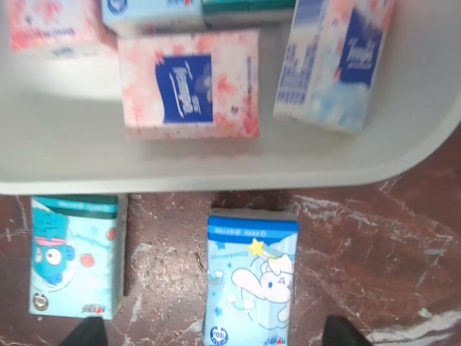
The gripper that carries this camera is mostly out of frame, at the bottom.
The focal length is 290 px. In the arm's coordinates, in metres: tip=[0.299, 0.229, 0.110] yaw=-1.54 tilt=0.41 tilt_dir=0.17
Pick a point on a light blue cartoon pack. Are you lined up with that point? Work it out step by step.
Light blue cartoon pack: at (252, 239)
Where the gripper would land: (222, 253)
Error right in the image ≈ 0.017 m
Error up in the image ≈ 0.008 m
Image right, in the arm's axes = (cos(yaw), sin(yaw)) = (cos(-1.54), sin(-1.54)) = (0.031, -1.000)
Image up, in the arm's axes = (-sin(yaw), cos(yaw)) = (1.000, 0.031)
Move = error right × image right + error up × image up = 0.017 × (0.031, -1.000) + 0.008 × (1.000, 0.031) = (0.009, -0.017) m
Target = tip + move = (0.299, 0.229) + (0.009, -0.017) = (0.308, 0.212) m
Length of the move = √(0.009² + (-0.017)²) = 0.019 m
Lined up (within 0.02 m)? 0.019 < 0.02, so yes
